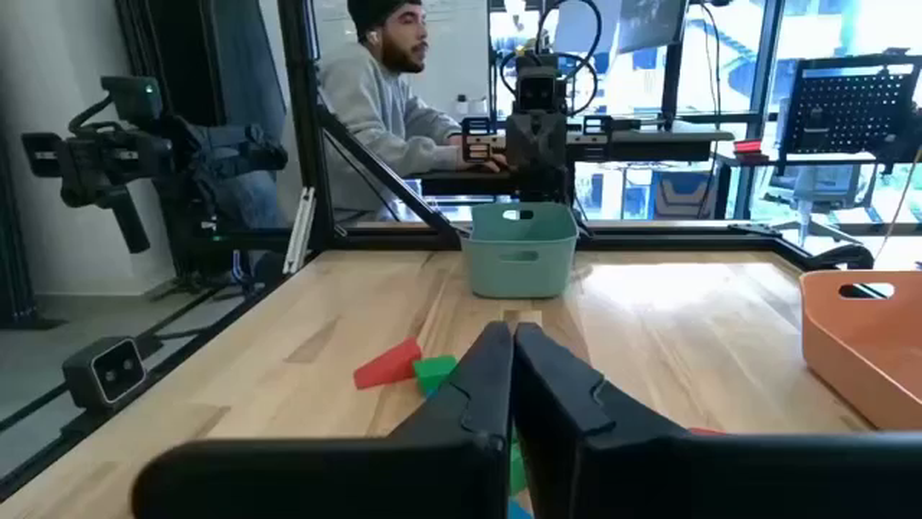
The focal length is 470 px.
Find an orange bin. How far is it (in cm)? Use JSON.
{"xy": [862, 332], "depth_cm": 43.3}
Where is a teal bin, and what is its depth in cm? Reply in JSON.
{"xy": [520, 245], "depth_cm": 55.0}
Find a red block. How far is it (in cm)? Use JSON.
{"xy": [389, 369], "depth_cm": 42.7}
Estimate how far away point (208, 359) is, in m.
0.472
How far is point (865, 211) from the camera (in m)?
3.172
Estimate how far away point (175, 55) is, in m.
2.311
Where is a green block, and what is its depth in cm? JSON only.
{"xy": [434, 368], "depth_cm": 40.9}
